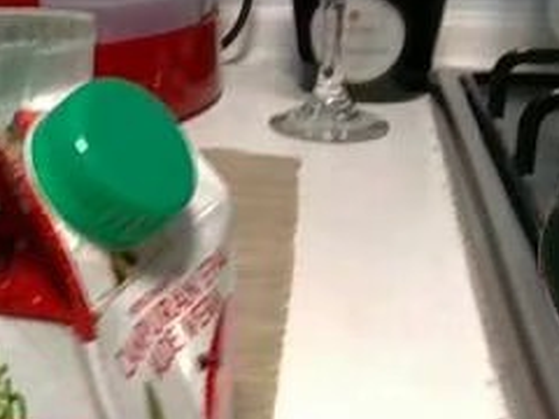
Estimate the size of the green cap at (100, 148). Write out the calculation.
True size ≈ 2.6 cm
Edges: (60, 103), (167, 223)
Apparent size = √((167 - 60)² + (223 - 103)²) = 161 px
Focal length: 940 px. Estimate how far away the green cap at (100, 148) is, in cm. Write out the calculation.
Distance = focal length × true size / apparent size = 940 × 2.6 / 161 = 15.2 cm
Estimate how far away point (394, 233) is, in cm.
35.9
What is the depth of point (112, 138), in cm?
15.5
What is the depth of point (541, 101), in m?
0.407
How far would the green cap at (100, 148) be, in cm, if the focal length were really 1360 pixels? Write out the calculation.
Distance = focal length × true size / apparent size = 1360 × 2.6 / 161 = 22.0 cm
